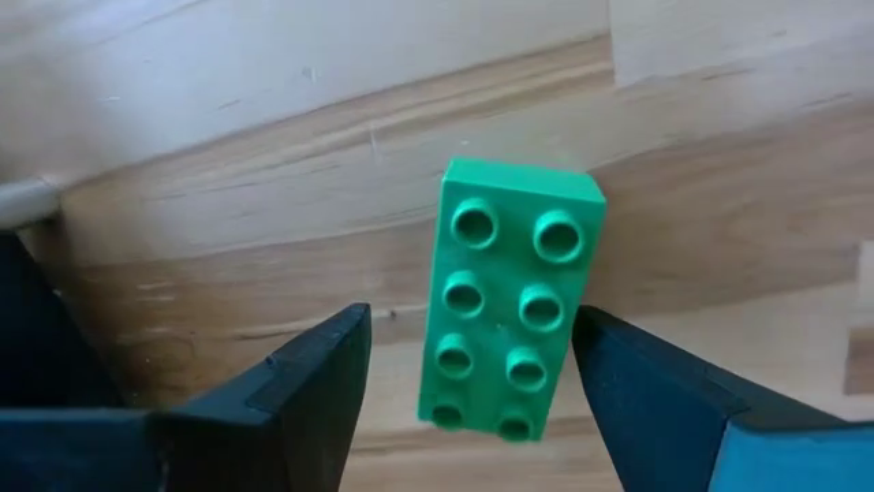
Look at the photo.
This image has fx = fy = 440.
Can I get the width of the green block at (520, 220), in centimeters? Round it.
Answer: About 3cm.
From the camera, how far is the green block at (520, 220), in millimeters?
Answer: About 83mm.
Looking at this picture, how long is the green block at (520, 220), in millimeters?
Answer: About 63mm.
